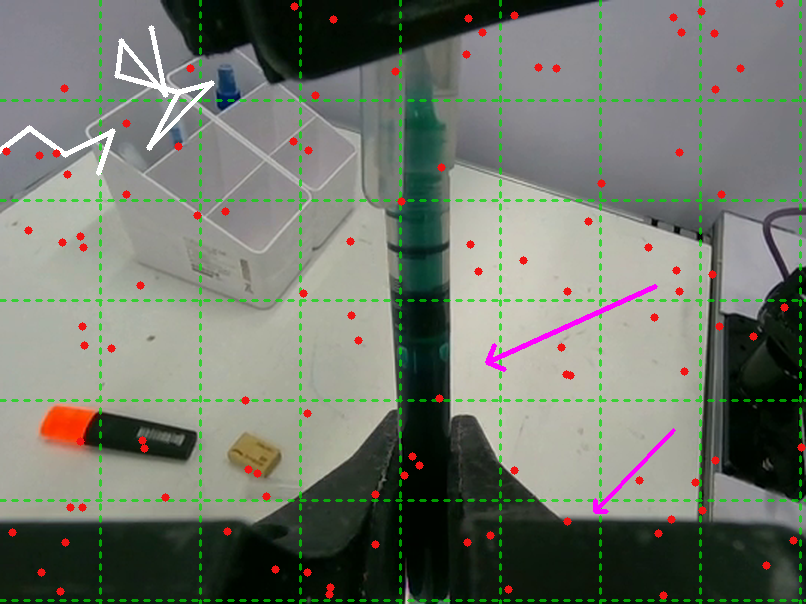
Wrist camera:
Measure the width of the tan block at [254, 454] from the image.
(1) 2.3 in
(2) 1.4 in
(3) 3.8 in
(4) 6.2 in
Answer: 2
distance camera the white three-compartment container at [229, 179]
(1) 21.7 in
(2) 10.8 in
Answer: 1
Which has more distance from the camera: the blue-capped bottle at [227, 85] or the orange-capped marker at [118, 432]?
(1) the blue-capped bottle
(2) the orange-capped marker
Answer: 1
